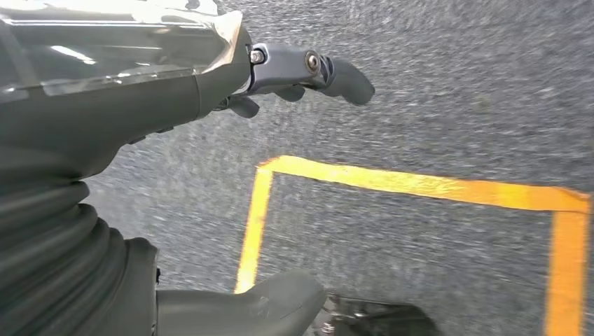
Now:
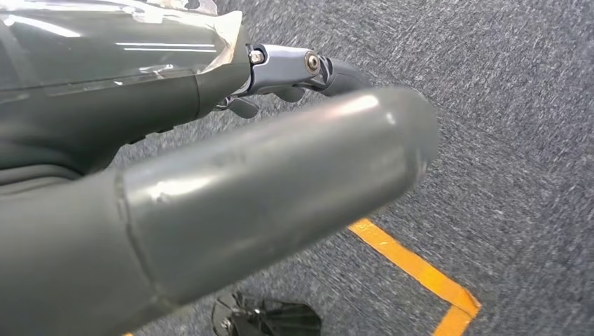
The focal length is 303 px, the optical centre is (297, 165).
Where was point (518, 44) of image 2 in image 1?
out of view
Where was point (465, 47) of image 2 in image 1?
out of view
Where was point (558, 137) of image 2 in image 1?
out of view
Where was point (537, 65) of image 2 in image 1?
out of view
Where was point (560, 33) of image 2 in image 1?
out of view
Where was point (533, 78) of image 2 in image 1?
out of view
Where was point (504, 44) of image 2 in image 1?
out of view
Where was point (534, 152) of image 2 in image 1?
out of view
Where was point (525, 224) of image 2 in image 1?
out of view
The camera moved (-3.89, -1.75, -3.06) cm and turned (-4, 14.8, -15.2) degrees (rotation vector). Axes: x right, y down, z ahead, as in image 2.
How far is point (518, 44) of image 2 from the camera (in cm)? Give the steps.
Match in image 1: out of view, so can't triangulate
Depth by eye ≈ 33.5 cm
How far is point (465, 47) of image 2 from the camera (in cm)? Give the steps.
Match in image 1: out of view, so can't triangulate
Depth by eye ≈ 34.1 cm
